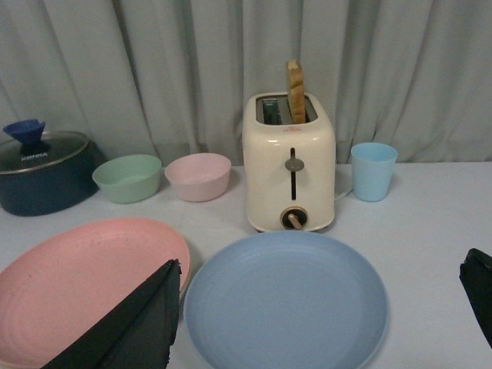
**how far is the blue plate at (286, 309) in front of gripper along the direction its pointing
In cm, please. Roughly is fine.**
20 centimeters.

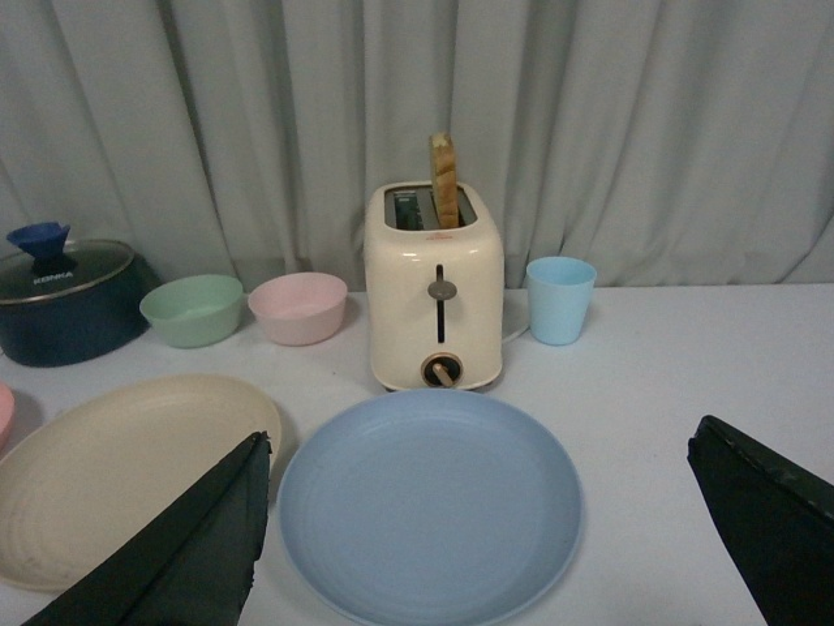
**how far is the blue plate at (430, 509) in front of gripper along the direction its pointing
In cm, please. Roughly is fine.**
20 centimeters.

